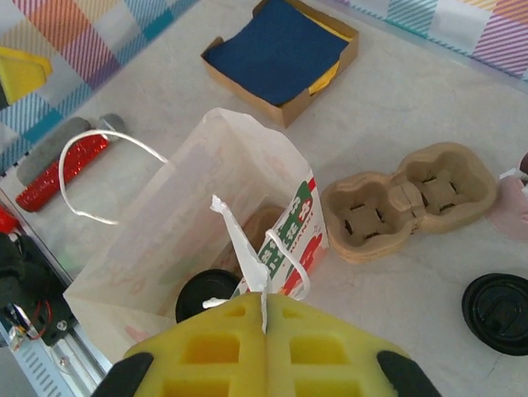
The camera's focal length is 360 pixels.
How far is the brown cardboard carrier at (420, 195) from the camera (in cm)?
45.5
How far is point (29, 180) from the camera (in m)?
0.658
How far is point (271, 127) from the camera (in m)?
0.641
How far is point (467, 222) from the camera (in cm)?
45.8
